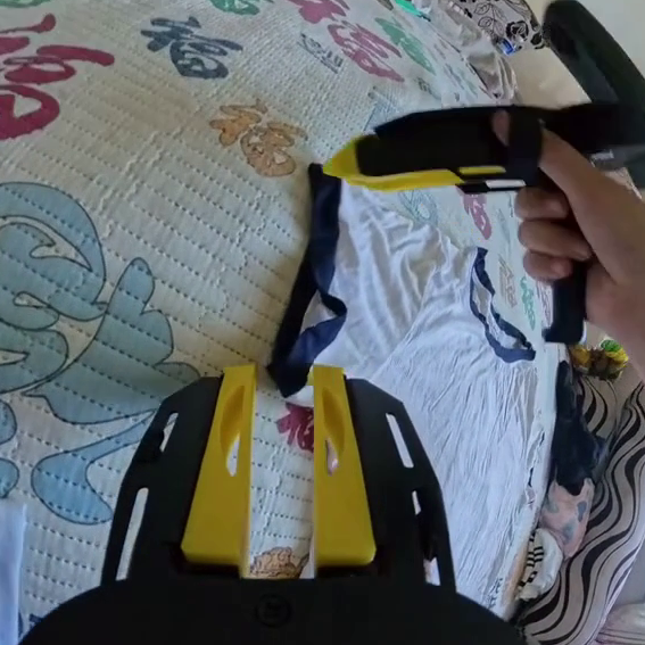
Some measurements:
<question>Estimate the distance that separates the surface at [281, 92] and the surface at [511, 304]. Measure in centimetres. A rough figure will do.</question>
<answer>43 cm.</answer>
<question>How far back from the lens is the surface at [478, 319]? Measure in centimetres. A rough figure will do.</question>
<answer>35 cm.</answer>
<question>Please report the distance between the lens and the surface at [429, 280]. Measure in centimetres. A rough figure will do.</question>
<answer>27 cm.</answer>
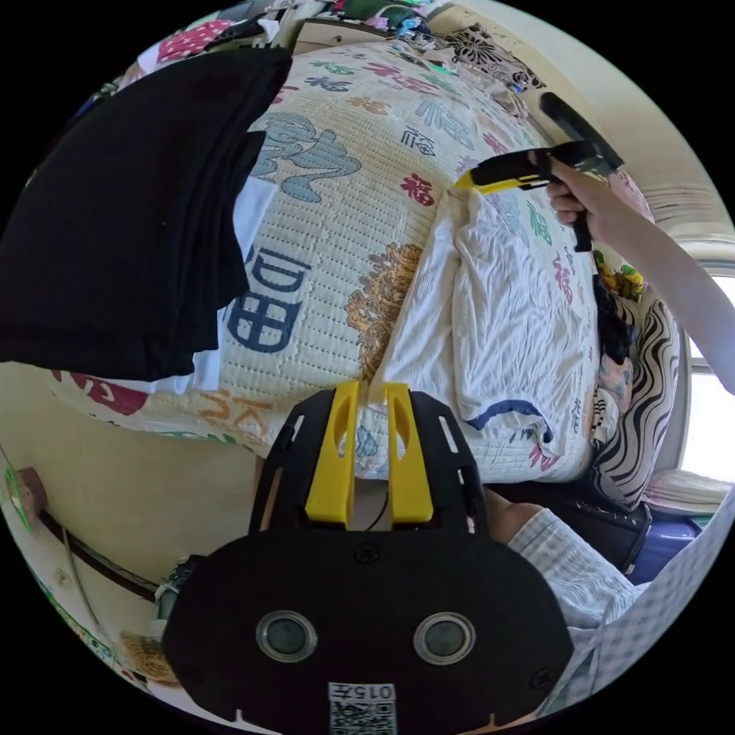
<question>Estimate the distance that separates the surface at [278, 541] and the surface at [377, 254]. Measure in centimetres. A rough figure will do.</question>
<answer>21 cm.</answer>
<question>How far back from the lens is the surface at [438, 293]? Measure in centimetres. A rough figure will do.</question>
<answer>20 cm.</answer>
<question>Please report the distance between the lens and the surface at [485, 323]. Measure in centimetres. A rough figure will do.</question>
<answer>22 cm.</answer>
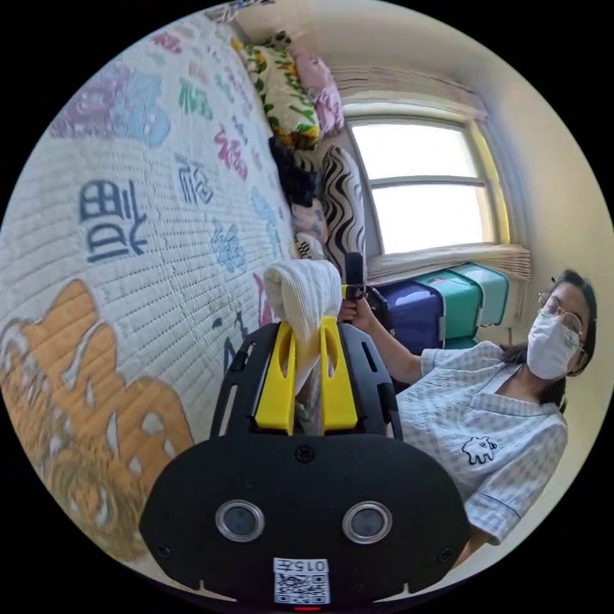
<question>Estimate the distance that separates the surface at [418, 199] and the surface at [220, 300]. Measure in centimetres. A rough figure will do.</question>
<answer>176 cm.</answer>
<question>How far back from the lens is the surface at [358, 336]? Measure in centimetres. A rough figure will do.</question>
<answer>10 cm.</answer>
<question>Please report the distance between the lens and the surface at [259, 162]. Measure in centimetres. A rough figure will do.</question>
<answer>38 cm.</answer>
